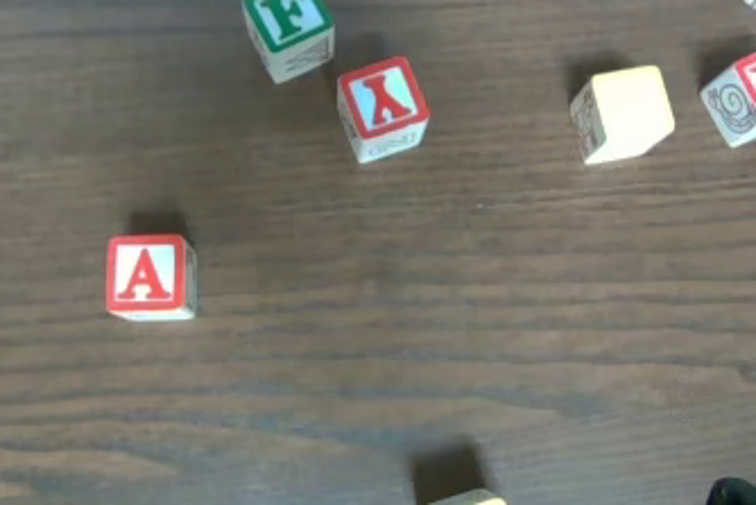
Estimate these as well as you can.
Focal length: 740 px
What width must the gripper clear to close on the red-lettered cube at column 152, row 281 in cm? Roughly is fine. Leave out the unit. 3
